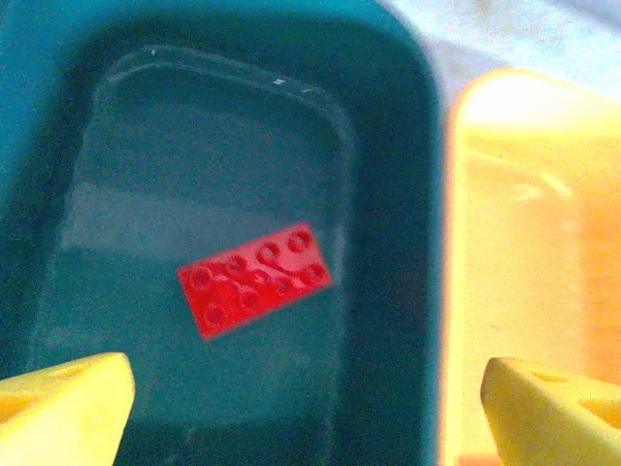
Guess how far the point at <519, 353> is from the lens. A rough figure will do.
Its depth is about 0.23 meters.

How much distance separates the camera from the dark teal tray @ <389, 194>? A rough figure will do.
It's 0.18 meters away.

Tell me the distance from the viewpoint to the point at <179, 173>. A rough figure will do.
0.19 meters, roughly.

